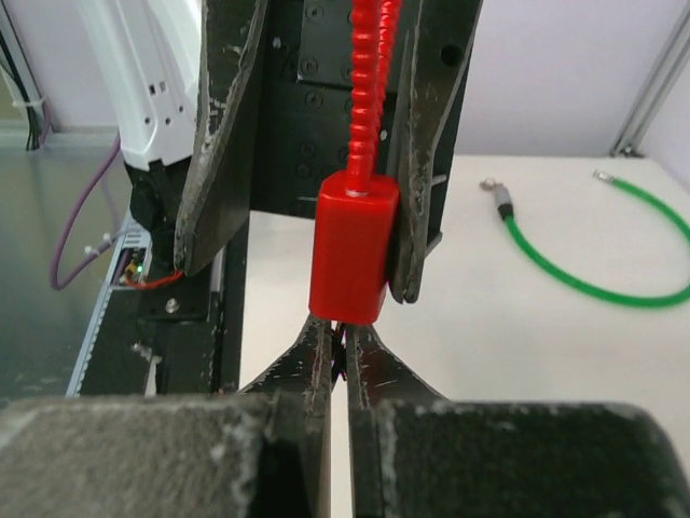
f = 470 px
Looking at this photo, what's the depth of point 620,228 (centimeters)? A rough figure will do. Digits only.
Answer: 67
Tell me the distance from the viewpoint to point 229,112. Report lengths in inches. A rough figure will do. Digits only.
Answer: 5
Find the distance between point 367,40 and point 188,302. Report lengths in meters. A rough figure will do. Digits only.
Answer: 0.45
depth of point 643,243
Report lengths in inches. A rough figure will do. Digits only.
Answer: 25
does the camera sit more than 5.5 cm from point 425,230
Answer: Yep.
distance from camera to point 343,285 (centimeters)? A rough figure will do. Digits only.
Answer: 11
